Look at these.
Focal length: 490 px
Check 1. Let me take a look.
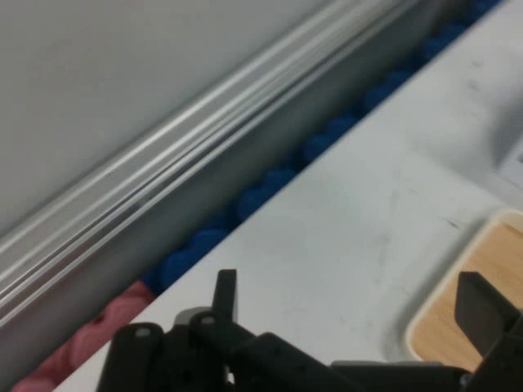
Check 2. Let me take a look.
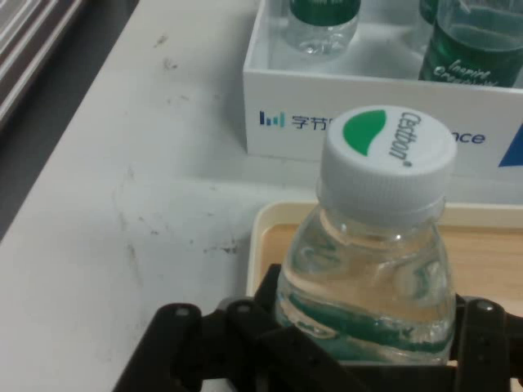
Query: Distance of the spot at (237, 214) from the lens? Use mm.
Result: 348 millimeters.
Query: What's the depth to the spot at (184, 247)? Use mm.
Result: 332 millimeters.
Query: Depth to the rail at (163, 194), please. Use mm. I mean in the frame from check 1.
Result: 617 millimeters.
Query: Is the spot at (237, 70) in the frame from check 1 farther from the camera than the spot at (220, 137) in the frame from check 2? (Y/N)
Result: Y.
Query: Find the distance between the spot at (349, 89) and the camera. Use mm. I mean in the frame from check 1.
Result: 927 millimeters.
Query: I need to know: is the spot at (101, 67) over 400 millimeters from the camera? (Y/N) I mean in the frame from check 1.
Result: Y.
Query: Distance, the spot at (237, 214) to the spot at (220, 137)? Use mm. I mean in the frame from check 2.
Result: 78 millimeters.
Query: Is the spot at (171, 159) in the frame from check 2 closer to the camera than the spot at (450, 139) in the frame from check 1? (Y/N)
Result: Y.
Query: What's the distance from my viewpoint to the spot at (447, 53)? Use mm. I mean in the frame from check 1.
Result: 621 millimeters.
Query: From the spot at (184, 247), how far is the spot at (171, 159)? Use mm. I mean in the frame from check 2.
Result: 82 millimeters.
